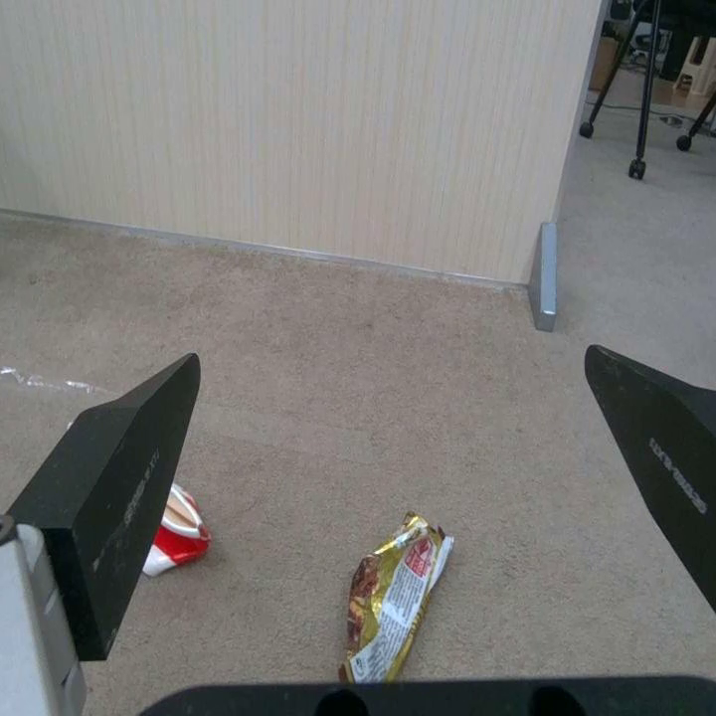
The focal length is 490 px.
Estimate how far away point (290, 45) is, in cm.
88.0
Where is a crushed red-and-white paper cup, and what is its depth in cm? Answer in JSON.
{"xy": [182, 540], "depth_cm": 48.1}
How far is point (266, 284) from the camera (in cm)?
93.0
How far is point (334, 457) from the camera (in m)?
0.626
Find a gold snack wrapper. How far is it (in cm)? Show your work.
Location: (395, 578)
Edges: (351, 586), (422, 615)
Apparent size = √((422 - 351)² + (615 - 586)²) = 77 px
True size ≈ 7.3 cm
Depth = focal length · true size / apparent size = 490 · 7.3 / 77 = 46.5 cm
